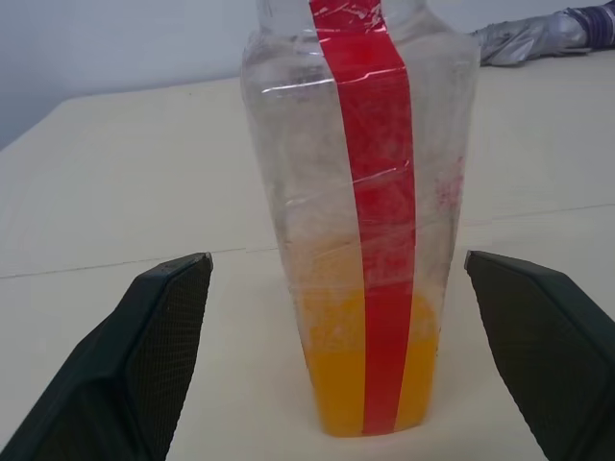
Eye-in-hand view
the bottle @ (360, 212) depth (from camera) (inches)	3.4
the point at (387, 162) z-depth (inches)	3.2
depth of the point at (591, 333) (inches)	2.4
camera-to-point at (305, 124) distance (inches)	3.1
